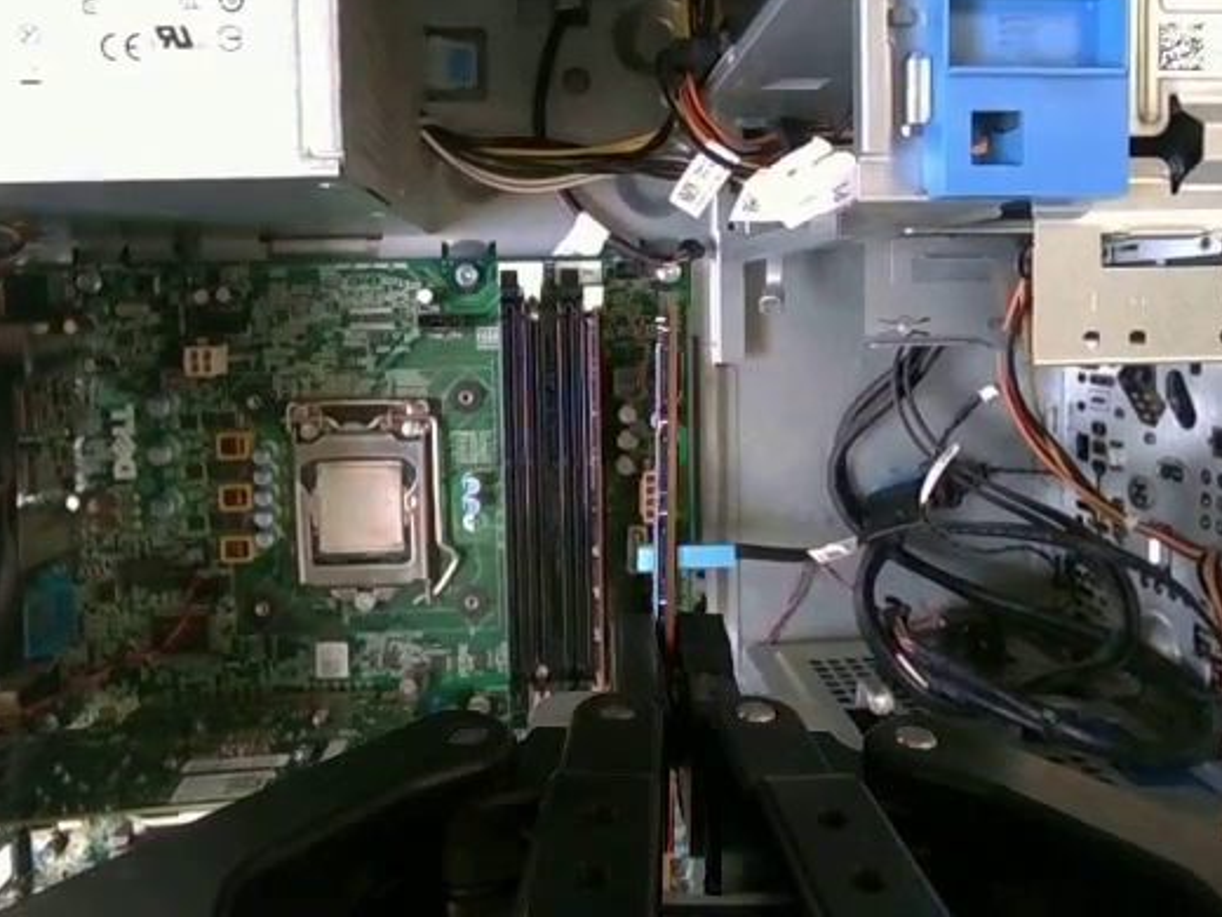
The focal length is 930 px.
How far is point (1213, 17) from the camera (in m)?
0.194
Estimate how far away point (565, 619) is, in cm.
33.3
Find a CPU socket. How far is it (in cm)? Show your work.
Location: (365, 452)
Endpoints: (361, 400), (361, 586)
Size in pixels = 586 - 400 = 186 px
Real size: about 6.6 cm
Depth = focal length * real size / size in pixels = 930 * 6.6 / 186 = 33.0 cm
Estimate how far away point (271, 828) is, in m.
0.086
